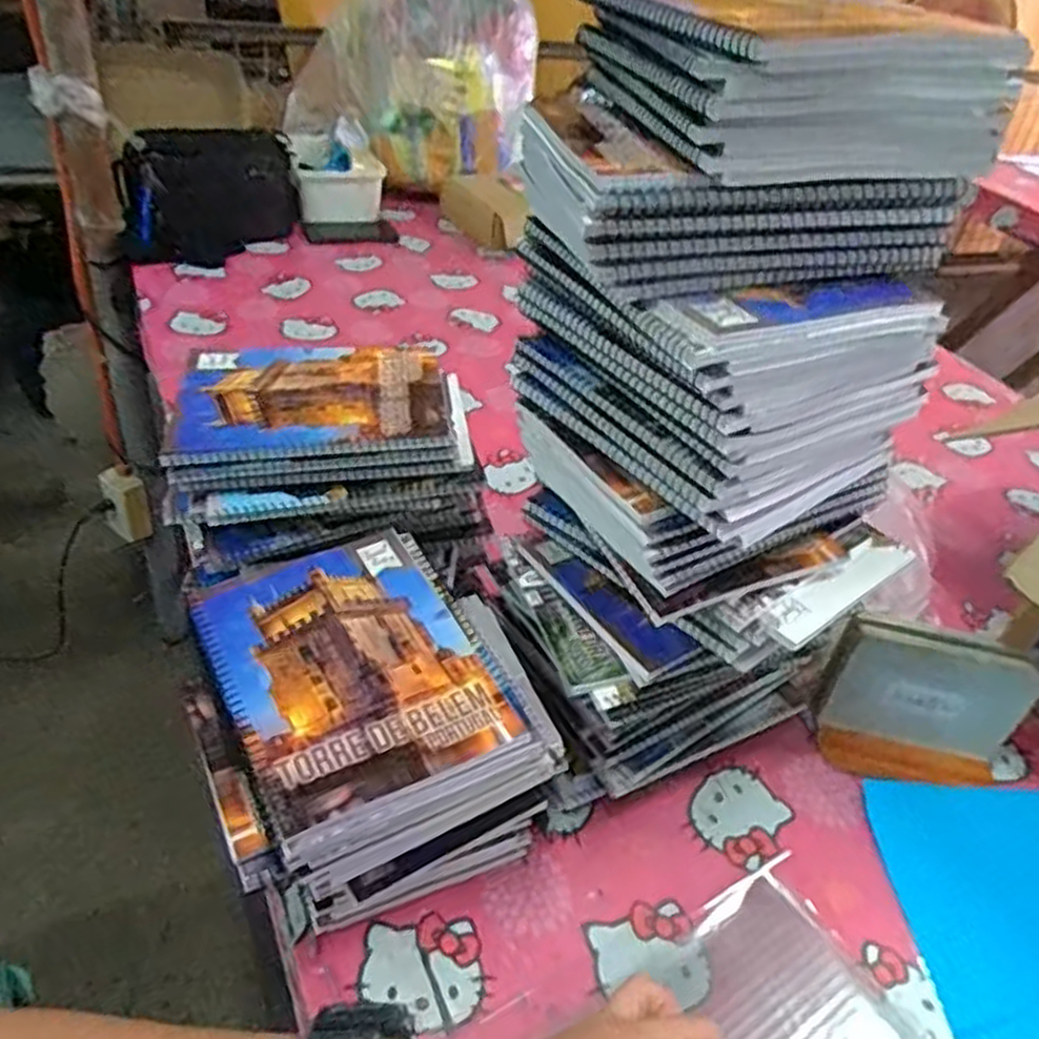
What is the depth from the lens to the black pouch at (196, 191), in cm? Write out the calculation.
Opposite edges: (122, 199), (298, 199)
Physical span across the line of sight ≈ 28.9 cm
Span in pixels = 298 − 122 = 176 px
Focal length ≈ 840 px
Distance from the camera = focal length × physical span / span in pixels = 840 × 28.9 / 176 = 137.9 cm
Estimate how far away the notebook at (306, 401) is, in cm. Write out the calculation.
Opposite edges: (170, 421), (452, 400)
Physical span across the line of sight ≈ 21.6 cm
Span in pixels = √((452 − 170)² + (421 − 400)²) = 283 px
Distance from the camera = focal length × physical span / span in pixels = 840 × 21.6 / 283 = 64.1 cm
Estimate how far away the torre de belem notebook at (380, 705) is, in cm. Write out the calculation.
Opposite edges: (286, 562), (388, 819)
Physical span across the line of sight ≈ 17.3 cm
Span in pixels = √((388 − 286)² + (819 − 562)²) = 277 px
Distance from the camera = focal length × physical span / span in pixels = 840 × 17.3 / 277 = 52.5 cm
